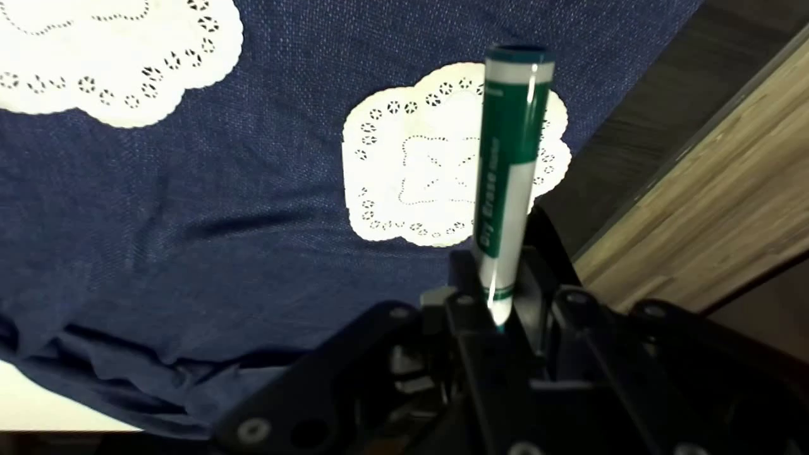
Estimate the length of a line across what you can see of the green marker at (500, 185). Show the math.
Actual size ≈ 1.7 cm
Opposite edges: (477, 184), (532, 188)
Size in the image = √((532 - 477)² + (188 - 184)²) = 55 px
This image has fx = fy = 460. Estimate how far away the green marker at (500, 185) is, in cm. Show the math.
Distance from the camera = focal length × actual size / size in the image = 460 × 1.7 / 55 = 14.2 cm
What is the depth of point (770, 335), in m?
2.53
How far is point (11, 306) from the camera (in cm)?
62.1
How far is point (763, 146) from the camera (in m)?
1.77
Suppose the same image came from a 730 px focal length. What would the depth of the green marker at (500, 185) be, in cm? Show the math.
Distance from the camera = focal length × actual size / size in the image = 730 × 1.7 / 55 = 22.6 cm
